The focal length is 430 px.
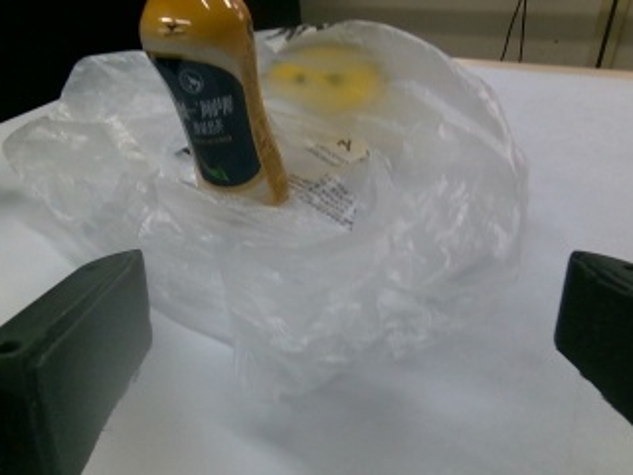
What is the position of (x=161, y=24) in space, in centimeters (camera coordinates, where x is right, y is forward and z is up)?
(-7.4, 20.4, 10.2)

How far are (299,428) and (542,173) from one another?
0.745 ft

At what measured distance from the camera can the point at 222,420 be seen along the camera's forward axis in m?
0.180

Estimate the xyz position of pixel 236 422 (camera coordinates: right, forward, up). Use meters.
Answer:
(-0.033, 0.178, -0.077)

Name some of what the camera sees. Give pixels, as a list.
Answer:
- bottle (214, 109)
- bag (368, 248)

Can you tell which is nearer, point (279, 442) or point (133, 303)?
point (133, 303)

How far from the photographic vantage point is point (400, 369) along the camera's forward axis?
0.616 feet

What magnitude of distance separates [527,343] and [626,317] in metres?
0.126

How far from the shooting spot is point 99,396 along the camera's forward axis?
0.232ft

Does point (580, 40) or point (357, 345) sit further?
point (580, 40)

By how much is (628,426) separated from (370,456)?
0.095 m

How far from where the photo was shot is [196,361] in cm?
20.6

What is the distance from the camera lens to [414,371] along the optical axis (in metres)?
0.186

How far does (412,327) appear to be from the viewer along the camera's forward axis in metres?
0.203

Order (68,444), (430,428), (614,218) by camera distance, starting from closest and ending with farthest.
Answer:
(68,444)
(430,428)
(614,218)

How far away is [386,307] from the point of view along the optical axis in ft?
0.693

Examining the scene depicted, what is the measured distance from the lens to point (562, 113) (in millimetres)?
344

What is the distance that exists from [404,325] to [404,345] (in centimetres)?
1.1
